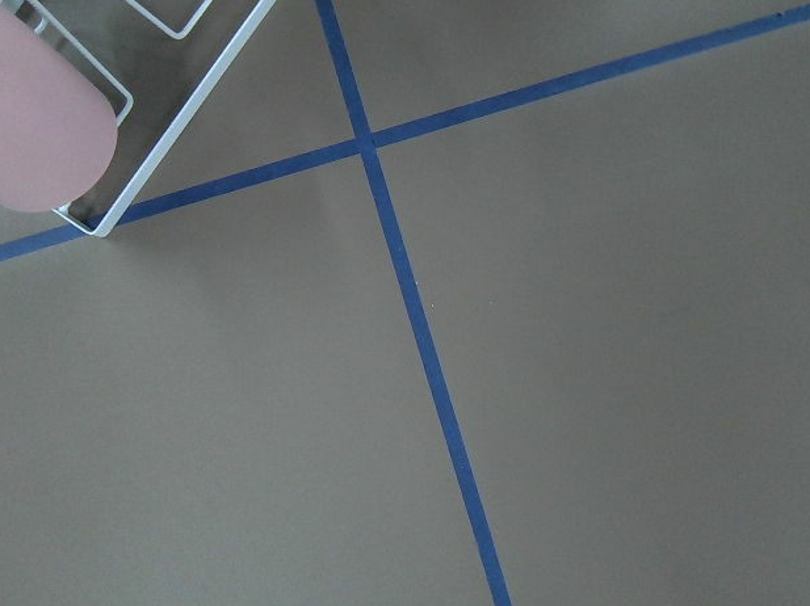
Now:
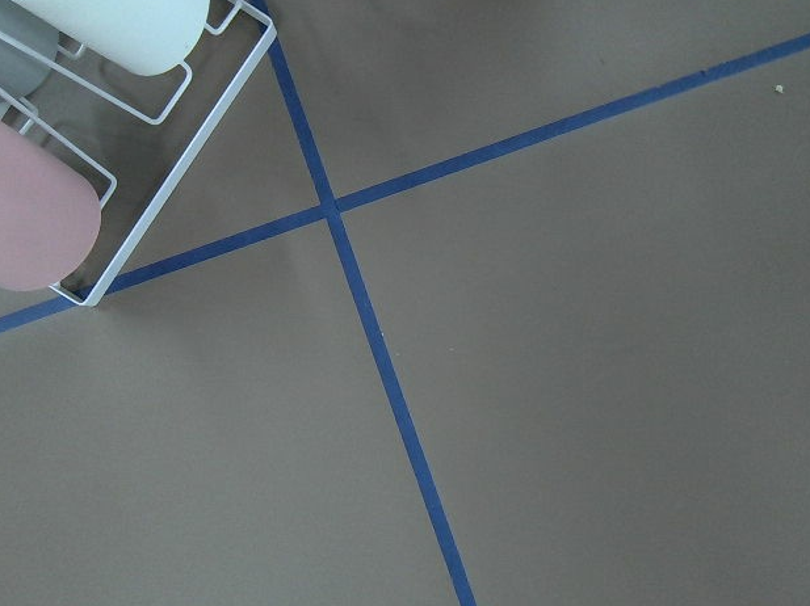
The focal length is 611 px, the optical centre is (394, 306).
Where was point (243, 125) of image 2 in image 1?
[274, 45]
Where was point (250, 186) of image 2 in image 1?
[278, 114]
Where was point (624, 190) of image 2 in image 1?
[686, 140]
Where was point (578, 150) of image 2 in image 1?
[639, 92]
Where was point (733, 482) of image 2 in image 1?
[779, 457]
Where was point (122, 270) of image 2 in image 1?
[136, 200]
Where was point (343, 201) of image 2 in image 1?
[380, 135]
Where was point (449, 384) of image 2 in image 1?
[485, 340]
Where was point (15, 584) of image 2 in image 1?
[13, 528]
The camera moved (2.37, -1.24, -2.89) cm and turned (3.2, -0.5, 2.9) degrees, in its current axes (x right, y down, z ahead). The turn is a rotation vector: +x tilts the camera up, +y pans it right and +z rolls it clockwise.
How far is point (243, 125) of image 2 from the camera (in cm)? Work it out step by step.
Match in image 1: (274, 45)
Lens distortion: small
Corrected for the turn = (274, 45) rotated by (-3.2, 0.5, -2.9) degrees = (270, 91)
Disparity in y = 91 - 125 = -34 px
Pixels from centre = 91 - 306 = -215 px
Depth = (focal length * move down - pixels from centre * move ahead) / disparity = (611 * (-1.24) - (-215) * (-2.89)) / (-34) = (-757.64 - 621.35) / (-34) = -1378.99 / (-34) = 40.6 cm
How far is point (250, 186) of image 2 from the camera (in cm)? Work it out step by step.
Match in image 1: (278, 114)
Lens distortion: small
Corrected for the turn = (278, 114) rotated by (-3.2, 0.5, -2.9) degrees = (277, 157)
Disparity in y = 157 - 186 = -29 px
Pixels from centre = 157 - 306 = -149 px
Depth = (focal length * move down - pixels from centre * move ahead) / disparity = (611 * (-1.24) - (-149) * (-2.89)) / (-29) = (-757.64 - 430.61) / (-29) = -1188.25 / (-29) = 41.0 cm
